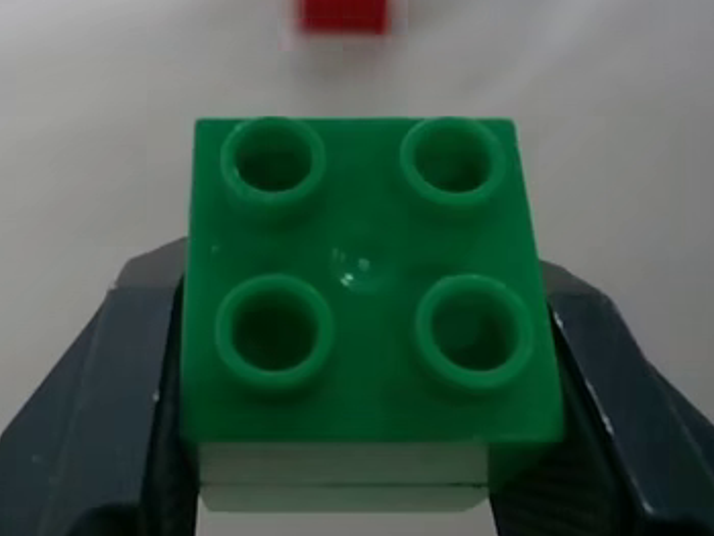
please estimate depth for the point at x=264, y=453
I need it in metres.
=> 0.070 m
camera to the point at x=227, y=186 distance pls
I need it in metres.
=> 0.072 m
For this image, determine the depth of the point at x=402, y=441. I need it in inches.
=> 2.7 in
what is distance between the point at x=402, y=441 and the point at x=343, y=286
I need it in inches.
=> 0.6 in
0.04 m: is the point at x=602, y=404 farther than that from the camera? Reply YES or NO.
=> YES
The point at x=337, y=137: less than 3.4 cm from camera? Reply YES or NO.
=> NO
